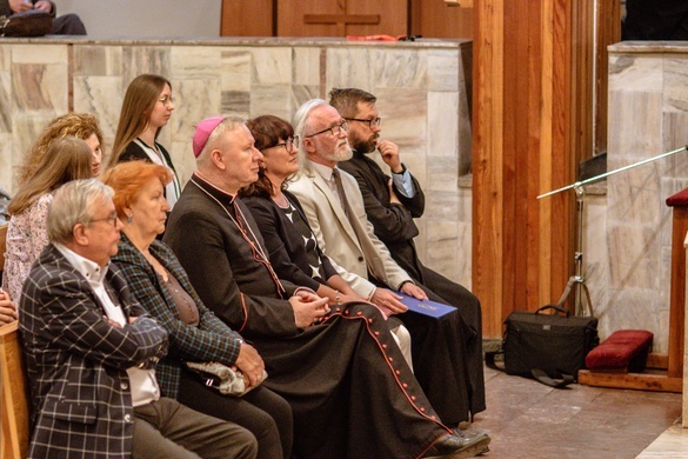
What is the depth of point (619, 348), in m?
11.166
